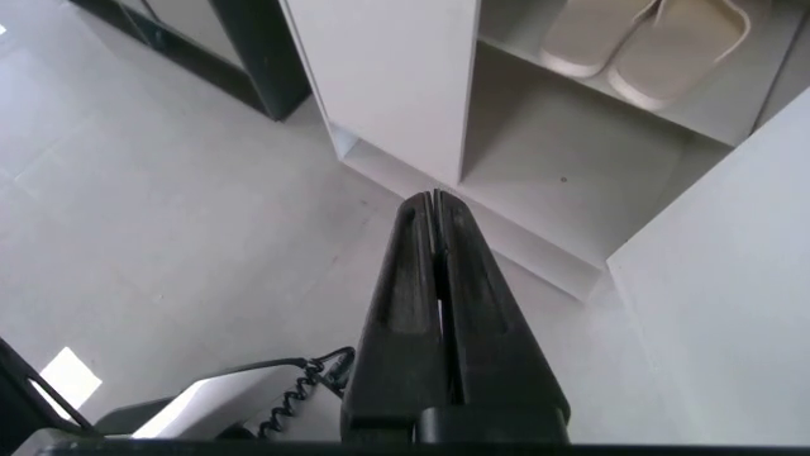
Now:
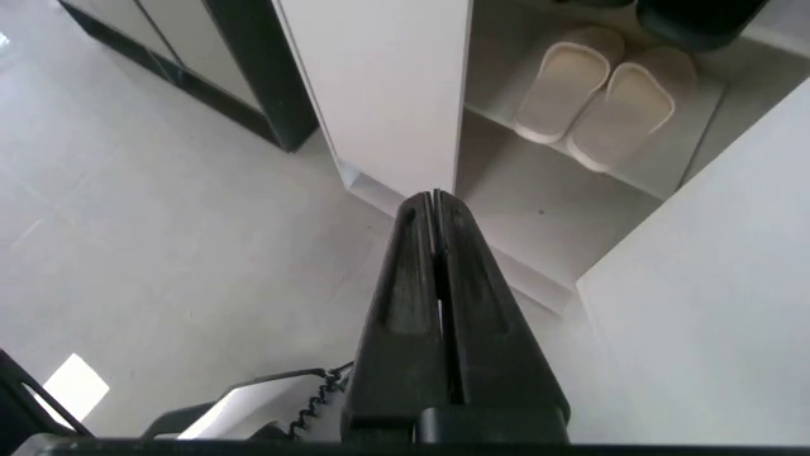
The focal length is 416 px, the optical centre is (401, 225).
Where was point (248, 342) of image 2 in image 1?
[226, 331]
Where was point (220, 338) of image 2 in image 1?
[195, 327]
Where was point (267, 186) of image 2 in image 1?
[252, 158]
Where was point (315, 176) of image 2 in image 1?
[306, 147]
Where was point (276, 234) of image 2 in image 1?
[261, 211]
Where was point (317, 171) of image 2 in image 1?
[308, 142]
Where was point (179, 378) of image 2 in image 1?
[146, 371]
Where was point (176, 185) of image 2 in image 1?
[152, 158]
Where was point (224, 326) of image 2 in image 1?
[200, 313]
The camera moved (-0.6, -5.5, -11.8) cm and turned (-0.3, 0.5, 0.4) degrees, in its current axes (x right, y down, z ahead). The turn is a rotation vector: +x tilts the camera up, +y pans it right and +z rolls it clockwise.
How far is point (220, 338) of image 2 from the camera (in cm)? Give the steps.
Match in image 1: (195, 327)
Lens distortion: small
Corrected for the turn = (195, 327) rotated by (0.3, -0.5, -0.4) degrees = (191, 327)
Parallax in x = 191 - 220 = -29 px
Pixels from centre = 191 - 401 = -210 px
Depth = (focal length × move right - pixels from centre × move ahead) / parallax = (416 × (-0.6) - (-210) × (-11.8)) / (-29) = (-249.6 - 2478) / (-29) = -2727.6 / (-29) = 94.1 cm
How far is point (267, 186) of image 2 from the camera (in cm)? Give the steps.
Match in image 1: (252, 158)
Lens distortion: small
Corrected for the turn = (252, 158) rotated by (0.3, -0.5, -0.4) degrees = (247, 157)
Parallax in y = 157 - 186 = -29 px
Pixels from centre = 157 - 225 = -68 px
Depth = (focal length × move down - pixels from centre × move ahead) / parallax = (416 × (-5.5) - (-68) × (-11.8)) / (-29) = (-2288 - 802.4) / (-29) = -3090.4 / (-29) = 106.6 cm
